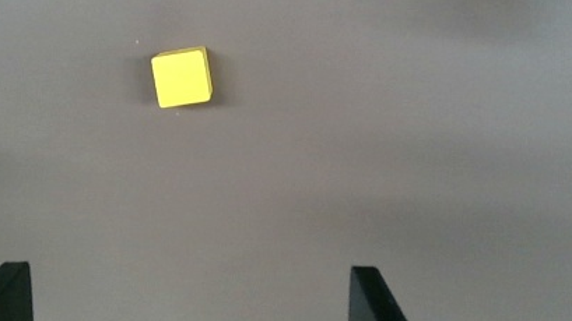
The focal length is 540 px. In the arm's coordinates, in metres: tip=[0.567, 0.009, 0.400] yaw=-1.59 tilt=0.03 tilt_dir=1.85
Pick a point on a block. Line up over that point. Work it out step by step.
Block: pixel (182, 77)
Where the gripper would land: (227, 92)
Error right in the picture ≈ -0.041 m
Error up in the picture ≈ 0.022 m
Picture right, in the arm's axes = (cos(yaw), sin(yaw)) = (cos(-1.59), sin(-1.59)) = (-0.019, -1.000)
Picture up, in the arm's axes = (-sin(yaw), cos(yaw)) = (1.000, -0.019)
Move = error right · picture right + error up · picture up = -0.041 · (-0.019, -1.000) + 0.022 · (1.000, -0.019) = (0.023, 0.041) m
Target = tip + move = (0.567, 0.009) + (0.023, 0.041) = (0.590, 0.050) m
Distance to move = √(0.023² + 0.041²) = 0.047 m
Lined up already (within 0.02 m)? 0.047 ≥ 0.02, so no
